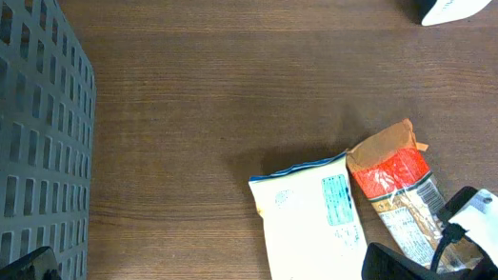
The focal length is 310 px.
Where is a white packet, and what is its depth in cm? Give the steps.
Location: (313, 233)
Endpoints: (267, 257), (363, 236)
Apparent span = sqrt((363 - 267)^2 + (257 - 236)^2) = 98 px
Actual span: about 11.9 cm
Distance = focal length * actual span / apparent span = 310 * 11.9 / 98 = 37.6 cm
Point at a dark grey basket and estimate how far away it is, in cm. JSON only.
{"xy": [13, 209], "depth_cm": 21.5}
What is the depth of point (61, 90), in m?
0.303
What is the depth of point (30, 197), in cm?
23.9
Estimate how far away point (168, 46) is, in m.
0.453
